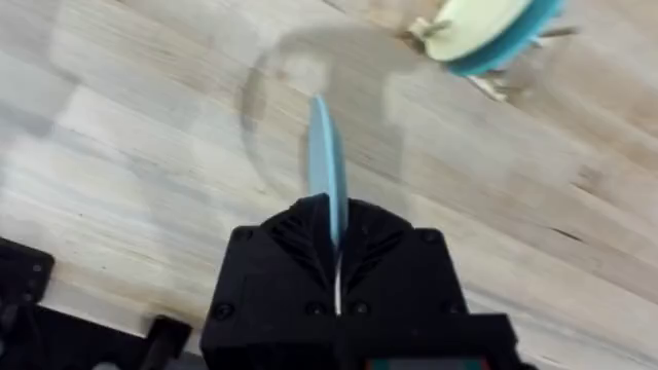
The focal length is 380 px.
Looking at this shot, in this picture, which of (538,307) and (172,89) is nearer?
(172,89)

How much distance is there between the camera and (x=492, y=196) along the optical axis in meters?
0.452

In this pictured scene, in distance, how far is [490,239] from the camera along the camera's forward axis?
1.544ft

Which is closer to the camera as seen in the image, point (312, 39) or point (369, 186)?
point (312, 39)

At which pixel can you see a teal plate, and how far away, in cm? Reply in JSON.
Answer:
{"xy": [511, 44], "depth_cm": 29.2}

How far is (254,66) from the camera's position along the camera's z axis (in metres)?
0.382

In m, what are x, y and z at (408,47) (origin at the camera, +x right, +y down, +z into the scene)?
(0.078, -0.137, 0.390)

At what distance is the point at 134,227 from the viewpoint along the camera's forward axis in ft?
1.395

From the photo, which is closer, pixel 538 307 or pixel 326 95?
pixel 326 95

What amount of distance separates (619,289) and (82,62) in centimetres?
70.4

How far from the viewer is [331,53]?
38.5 centimetres

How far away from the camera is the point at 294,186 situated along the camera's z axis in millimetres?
427

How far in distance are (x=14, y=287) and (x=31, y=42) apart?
267mm

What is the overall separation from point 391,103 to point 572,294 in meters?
0.367

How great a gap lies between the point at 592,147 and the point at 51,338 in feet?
2.209

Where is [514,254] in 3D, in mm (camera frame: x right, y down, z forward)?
(231, 96, 480)

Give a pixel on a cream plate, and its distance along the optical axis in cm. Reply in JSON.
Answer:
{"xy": [473, 26], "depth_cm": 32.3}

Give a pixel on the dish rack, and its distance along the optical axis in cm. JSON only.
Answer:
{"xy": [494, 80], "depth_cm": 39.5}

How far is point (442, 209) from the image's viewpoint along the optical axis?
452 mm

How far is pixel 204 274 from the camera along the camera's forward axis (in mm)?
451
